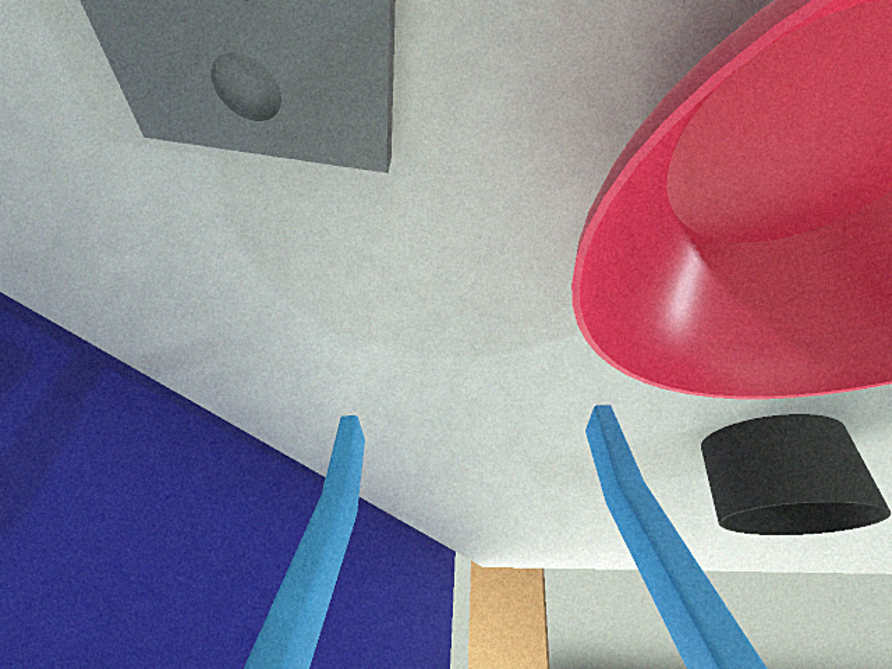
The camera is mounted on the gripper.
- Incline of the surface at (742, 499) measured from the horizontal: 88°
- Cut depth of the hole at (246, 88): 0.3 cm
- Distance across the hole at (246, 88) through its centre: 1.9 cm
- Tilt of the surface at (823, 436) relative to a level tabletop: 88°
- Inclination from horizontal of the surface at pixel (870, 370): 77°
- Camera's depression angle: 35°
